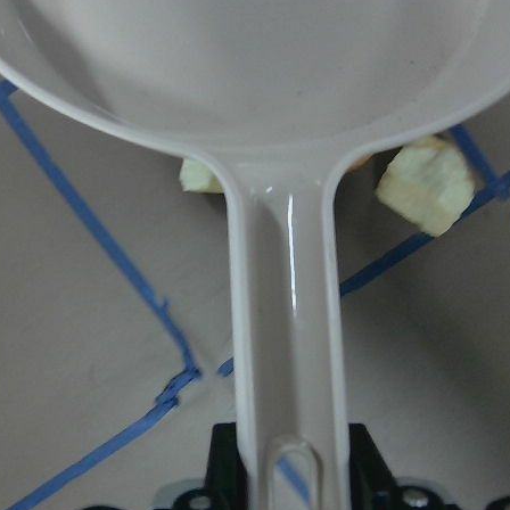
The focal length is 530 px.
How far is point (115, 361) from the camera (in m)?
0.37
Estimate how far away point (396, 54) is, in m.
0.20
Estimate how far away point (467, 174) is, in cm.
33.4
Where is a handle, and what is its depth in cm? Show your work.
Location: (286, 307)
Opposite edges: (234, 355), (341, 351)
Apparent size = √((341 − 234)² + (355 − 351)²) = 107 px
True size ≈ 2.9 cm
Depth = focal length × true size / apparent size = 530 × 2.9 / 107 = 14.4 cm
